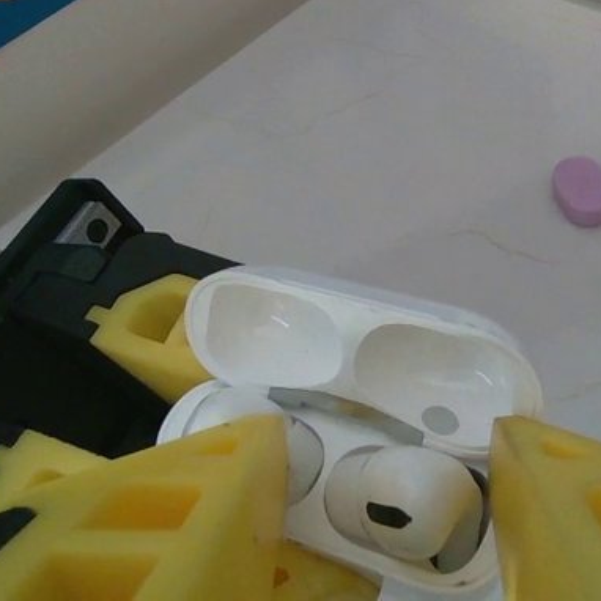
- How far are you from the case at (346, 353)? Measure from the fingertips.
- approx 15 mm
